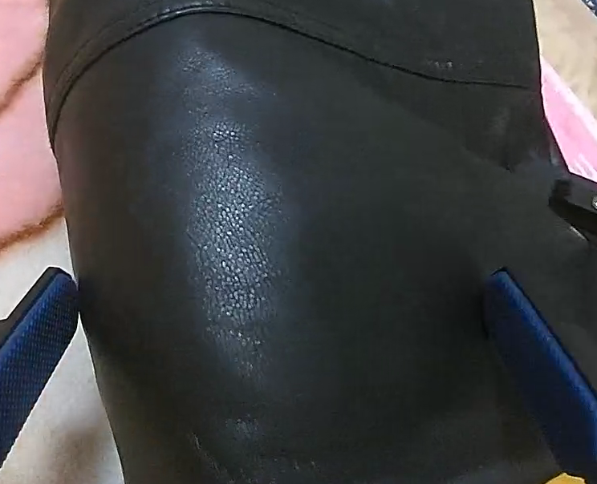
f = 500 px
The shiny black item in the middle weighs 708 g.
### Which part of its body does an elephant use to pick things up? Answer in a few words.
Its trunk

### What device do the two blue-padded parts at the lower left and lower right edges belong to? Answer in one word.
Gripper

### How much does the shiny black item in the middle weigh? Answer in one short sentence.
It weighs 708 g.

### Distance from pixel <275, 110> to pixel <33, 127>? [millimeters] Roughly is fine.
about 123 millimetres

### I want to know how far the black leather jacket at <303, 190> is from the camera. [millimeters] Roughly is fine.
about 104 millimetres

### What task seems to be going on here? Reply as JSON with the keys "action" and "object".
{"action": "handling", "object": "black leather-like item"}

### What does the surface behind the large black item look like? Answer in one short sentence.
It is a pink and cream surface with some brown lines.

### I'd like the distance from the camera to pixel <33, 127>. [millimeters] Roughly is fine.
about 176 millimetres

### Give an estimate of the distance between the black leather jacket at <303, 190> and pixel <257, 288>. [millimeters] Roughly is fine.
about 23 millimetres

